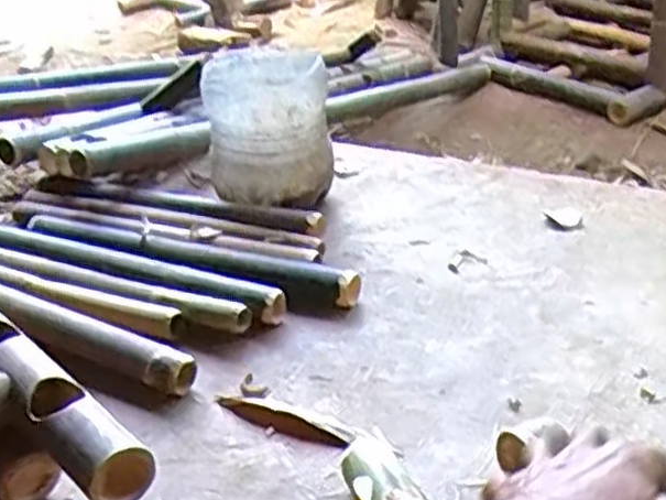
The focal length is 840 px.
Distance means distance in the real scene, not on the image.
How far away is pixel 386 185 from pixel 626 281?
526 millimetres

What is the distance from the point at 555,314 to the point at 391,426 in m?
0.331

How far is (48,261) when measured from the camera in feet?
4.378

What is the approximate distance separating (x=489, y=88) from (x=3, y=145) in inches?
56.23

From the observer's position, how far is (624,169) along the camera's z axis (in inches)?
82.16

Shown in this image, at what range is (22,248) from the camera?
1.350 m

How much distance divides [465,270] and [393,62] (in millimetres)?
1235

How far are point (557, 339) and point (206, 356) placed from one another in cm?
48.7

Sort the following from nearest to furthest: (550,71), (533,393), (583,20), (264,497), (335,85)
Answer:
(264,497)
(533,393)
(335,85)
(550,71)
(583,20)

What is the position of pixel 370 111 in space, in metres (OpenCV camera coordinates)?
(0.101, -0.374, 2.267)

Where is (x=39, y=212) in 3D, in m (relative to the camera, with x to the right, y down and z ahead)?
(-0.536, -0.069, 1.511)

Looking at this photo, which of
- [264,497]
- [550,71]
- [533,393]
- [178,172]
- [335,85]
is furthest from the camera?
[550,71]

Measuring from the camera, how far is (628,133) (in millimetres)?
2233

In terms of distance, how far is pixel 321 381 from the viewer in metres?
1.145

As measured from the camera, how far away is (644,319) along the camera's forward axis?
3.949ft

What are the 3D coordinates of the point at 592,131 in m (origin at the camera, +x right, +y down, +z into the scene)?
(0.694, -0.317, 2.261)

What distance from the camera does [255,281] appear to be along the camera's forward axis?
1.262 m

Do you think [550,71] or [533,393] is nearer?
[533,393]

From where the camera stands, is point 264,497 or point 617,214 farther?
point 617,214

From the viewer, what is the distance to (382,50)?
245.9cm

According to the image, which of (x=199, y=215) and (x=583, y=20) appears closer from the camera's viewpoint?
(x=199, y=215)

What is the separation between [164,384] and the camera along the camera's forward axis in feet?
3.674

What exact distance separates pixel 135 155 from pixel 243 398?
719 millimetres
